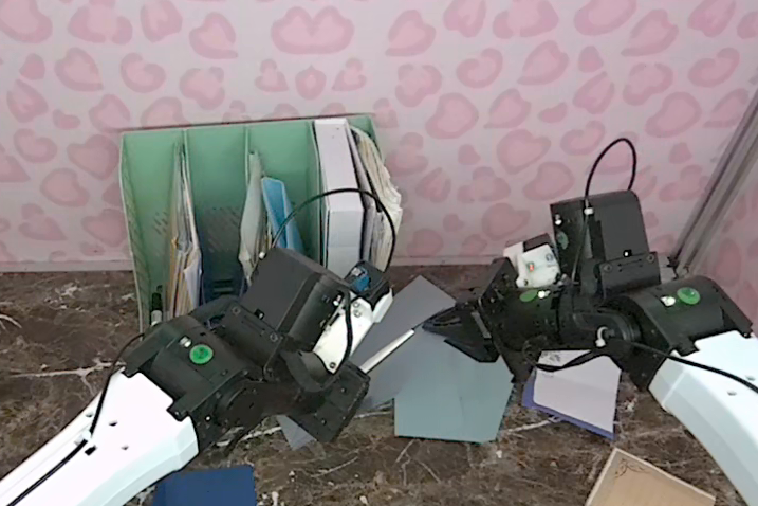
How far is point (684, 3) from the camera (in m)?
0.958
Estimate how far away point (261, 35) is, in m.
0.996
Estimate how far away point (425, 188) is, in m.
1.176
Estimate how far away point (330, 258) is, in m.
0.987
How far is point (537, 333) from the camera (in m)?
0.670
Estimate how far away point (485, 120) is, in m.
1.089
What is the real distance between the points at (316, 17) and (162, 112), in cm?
24.3
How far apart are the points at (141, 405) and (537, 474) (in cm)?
66.7
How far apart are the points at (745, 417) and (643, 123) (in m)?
0.714
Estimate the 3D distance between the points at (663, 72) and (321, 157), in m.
0.465
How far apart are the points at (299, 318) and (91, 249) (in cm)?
75.8
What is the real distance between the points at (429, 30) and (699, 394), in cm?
63.6
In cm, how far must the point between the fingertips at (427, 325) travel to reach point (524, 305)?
12.7
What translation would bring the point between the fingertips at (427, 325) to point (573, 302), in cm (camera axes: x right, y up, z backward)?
9.0, 1.8, 14.4
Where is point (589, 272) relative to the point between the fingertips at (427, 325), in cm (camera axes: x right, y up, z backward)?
9.4, 4.1, 16.7
